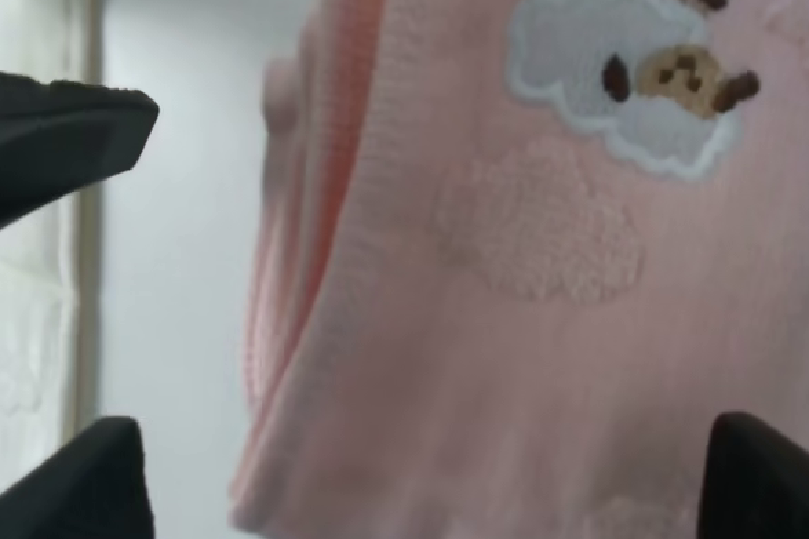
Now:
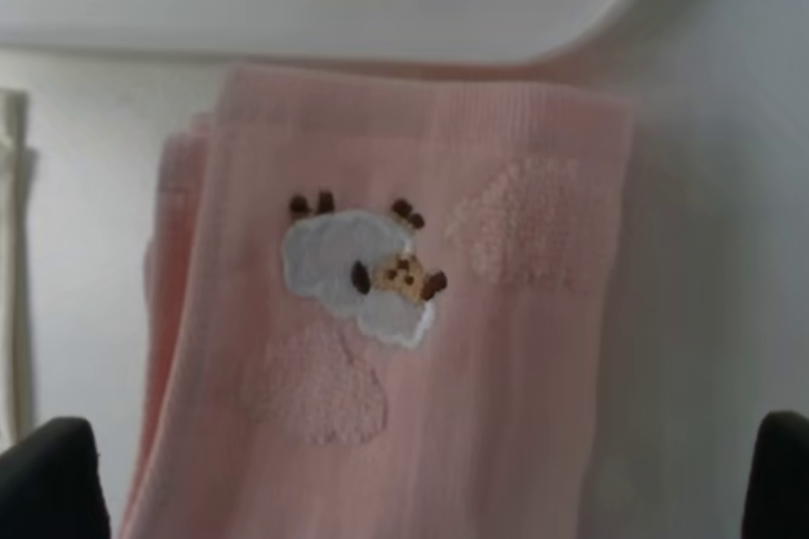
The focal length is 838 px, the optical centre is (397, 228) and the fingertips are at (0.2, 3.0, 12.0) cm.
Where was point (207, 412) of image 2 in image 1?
[392, 244]
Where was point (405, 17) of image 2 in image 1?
out of view
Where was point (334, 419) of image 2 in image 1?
[563, 267]
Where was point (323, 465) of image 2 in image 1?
[541, 325]
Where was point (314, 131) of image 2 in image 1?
out of view
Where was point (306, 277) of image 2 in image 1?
[538, 72]
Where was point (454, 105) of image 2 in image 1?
out of view
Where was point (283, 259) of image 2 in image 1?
[508, 44]
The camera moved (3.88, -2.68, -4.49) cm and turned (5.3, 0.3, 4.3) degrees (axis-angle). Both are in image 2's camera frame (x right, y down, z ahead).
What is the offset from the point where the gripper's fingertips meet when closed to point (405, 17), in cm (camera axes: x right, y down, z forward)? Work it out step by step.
In image 1: out of view, so can't triangulate
Depth ≈ 22.5 cm
Right of the camera = (x - centre x) * depth / focal length = (405 - 397) * 22.5 / 838 = 0.2 cm
Down from the camera = (y - centre y) * depth / focal length = (17 - 228) * 22.5 / 838 = -5.7 cm
Offset = (right, down, depth) - fingertips = (0.2, -5.7, 22.5) - (0.2, 3.0, 12.0) = (0.0, -8.7, 10.5) cm
Between the fingers? no
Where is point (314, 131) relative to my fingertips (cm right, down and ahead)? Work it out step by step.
In image 1: out of view, so can't triangulate
Depth ≈ 18.5 cm
Right of the camera = (x - centre x) * depth / focal length = (314 - 397) * 18.5 / 838 = -1.8 cm
Down from the camera = (y - centre y) * depth / focal length = (131 - 228) * 18.5 / 838 = -2.1 cm
Offset = (right, down, depth) - fingertips = (-1.8, -2.1, 18.5) - (0.2, 3.0, 12.0) = (-2.0, -5.1, 6.5) cm
Between the fingers? no
